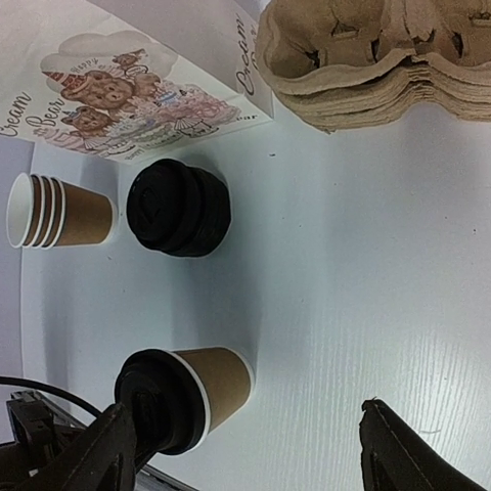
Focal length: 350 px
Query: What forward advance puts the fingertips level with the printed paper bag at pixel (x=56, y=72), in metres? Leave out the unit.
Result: 0.185
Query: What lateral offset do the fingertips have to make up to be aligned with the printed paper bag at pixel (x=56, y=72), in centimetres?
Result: left: 13.7
